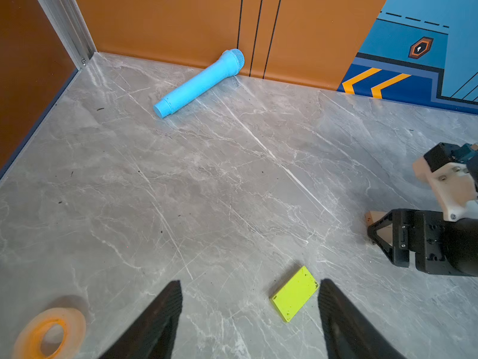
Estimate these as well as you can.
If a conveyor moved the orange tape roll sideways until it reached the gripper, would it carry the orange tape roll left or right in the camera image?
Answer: right
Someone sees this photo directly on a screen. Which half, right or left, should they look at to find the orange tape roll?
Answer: left
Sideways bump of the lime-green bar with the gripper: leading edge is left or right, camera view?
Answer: right
